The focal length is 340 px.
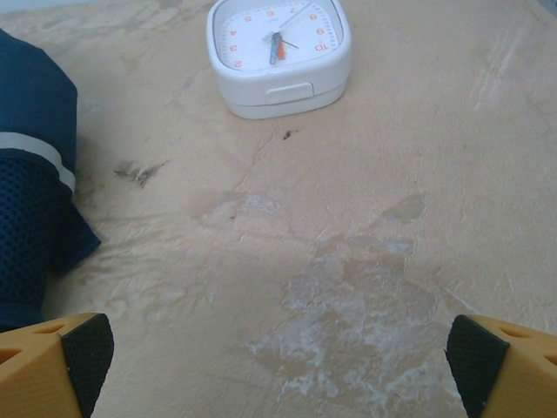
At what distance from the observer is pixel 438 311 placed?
0.483ft

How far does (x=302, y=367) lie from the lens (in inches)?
5.51

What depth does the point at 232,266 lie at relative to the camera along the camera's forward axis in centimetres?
17.0

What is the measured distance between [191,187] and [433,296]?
140 mm

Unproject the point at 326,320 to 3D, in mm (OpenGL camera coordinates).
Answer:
(22, -50, -150)

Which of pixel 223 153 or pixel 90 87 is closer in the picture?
pixel 223 153

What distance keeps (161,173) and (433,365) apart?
176 mm

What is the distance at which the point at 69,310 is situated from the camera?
16.5 centimetres

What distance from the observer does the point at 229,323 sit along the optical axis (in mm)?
154

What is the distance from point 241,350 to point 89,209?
12.6 centimetres

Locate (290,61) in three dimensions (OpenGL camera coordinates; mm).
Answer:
(9, 91, -214)

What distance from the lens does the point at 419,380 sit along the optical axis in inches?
5.23

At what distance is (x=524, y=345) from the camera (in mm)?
72

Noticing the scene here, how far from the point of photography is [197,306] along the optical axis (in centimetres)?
16.0

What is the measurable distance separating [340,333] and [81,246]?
0.142 meters

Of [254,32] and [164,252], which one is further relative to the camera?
[254,32]

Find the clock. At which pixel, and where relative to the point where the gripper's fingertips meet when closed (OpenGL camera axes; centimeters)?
(278,52), offset (0.1, 13.3, -12.6)

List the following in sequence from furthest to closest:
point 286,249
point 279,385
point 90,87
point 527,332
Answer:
point 90,87 → point 286,249 → point 279,385 → point 527,332
